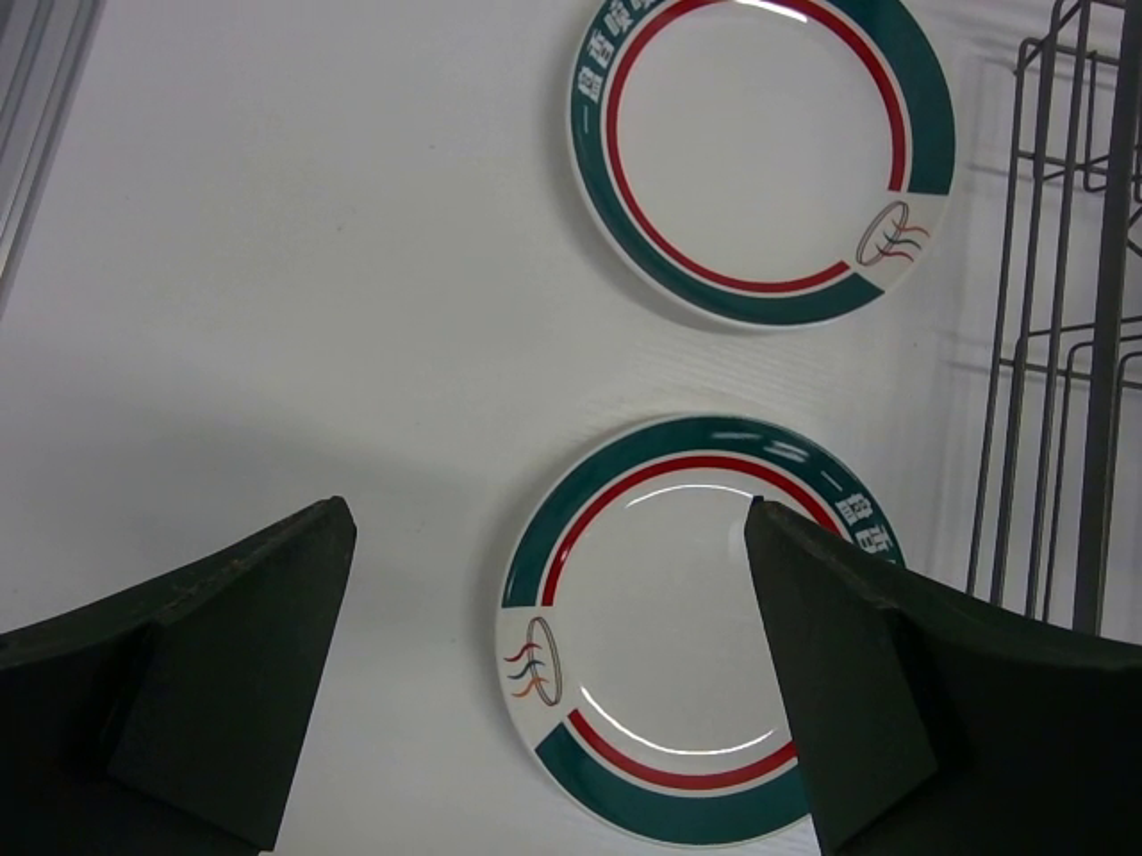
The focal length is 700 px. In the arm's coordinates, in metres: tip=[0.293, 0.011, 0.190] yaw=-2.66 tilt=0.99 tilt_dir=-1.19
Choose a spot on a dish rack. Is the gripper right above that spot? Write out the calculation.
Dish rack: at (1053, 366)
Going straight down, the gripper lands at: (508, 511)
Gap right in the picture ≈ 0.236 m
Gap up in the picture ≈ 0.061 m
Picture right, in the arm's axes = (cos(yaw), sin(yaw)) = (cos(-2.66), sin(-2.66)) = (-0.886, -0.463)
Picture up, in the arm's axes = (-sin(yaw), cos(yaw)) = (0.463, -0.886)
Move = gap right × picture right + gap up × picture up = 0.236 × (-0.886, -0.463) + 0.061 × (0.463, -0.886) = (-0.181, -0.163) m
New position = tip + move = (0.293, 0.011) + (-0.181, -0.163) = (0.112, -0.152) m
Distance to move = √((-0.181)² + (-0.163)²) = 0.244 m
Lined up (within 0.02 m)? 0.244 ≥ 0.02, so no
